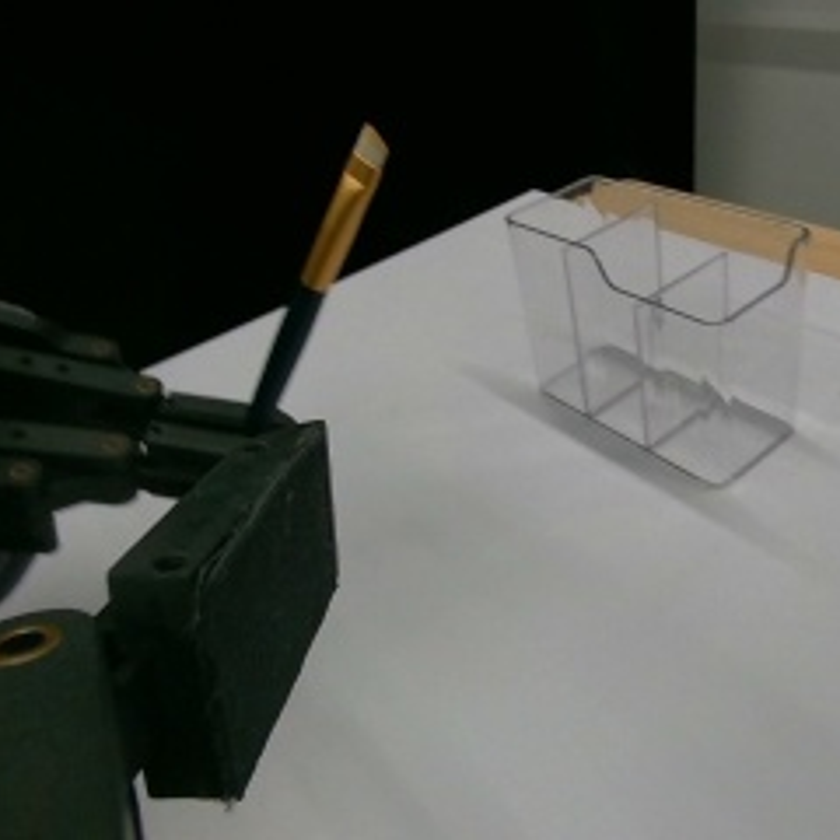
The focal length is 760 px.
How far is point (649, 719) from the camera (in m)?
0.254
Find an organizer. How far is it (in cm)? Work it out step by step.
Location: (638, 253)
Edge pixels: (526, 317), (798, 345)
Apparent span = √((798 − 526)² + (345 − 317)²) = 273 px
Real span ≈ 13.1 cm
Distance from the camera = focal length × real span / apparent span = 760 × 13.1 / 273 = 36.5 cm
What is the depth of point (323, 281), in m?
0.181
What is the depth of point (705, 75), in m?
1.583
